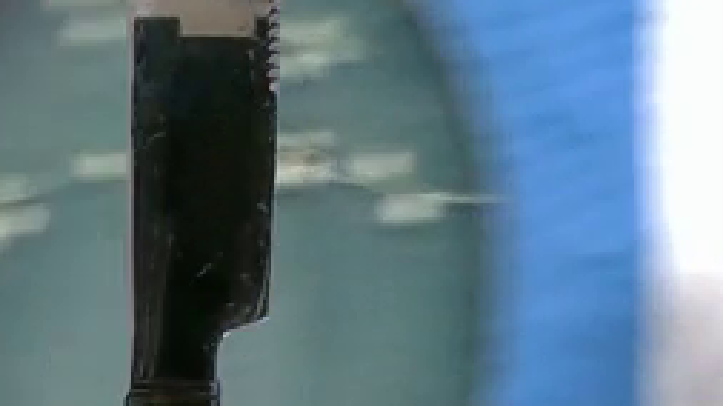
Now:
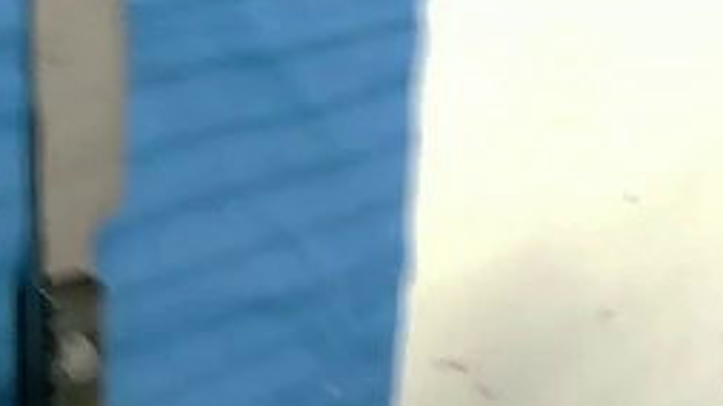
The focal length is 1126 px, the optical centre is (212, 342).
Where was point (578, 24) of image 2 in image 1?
[708, 109]
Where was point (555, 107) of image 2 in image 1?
[701, 157]
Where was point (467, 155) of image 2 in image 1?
[662, 185]
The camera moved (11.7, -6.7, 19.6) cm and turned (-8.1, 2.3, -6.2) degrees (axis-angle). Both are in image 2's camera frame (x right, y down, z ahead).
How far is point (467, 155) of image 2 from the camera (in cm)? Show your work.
Same point in image 1: (662, 185)
Lens distortion: small
Without the rotation = (662, 185) rotated by (8.1, -2.3, 6.2) degrees = (645, 71)
Shift in x = 645 − 467 = 178 px
Pixels from centre = 645 − 212 = 433 px
Depth = (focal length × move right − pixels from centre × move ahead) ÷ shift = (1126 × 11.7 − 433 × 19.6) ÷ 178 = (13174.2 − 8486.8) ÷ 178 = 4687.4 ÷ 178 = 26.3 cm
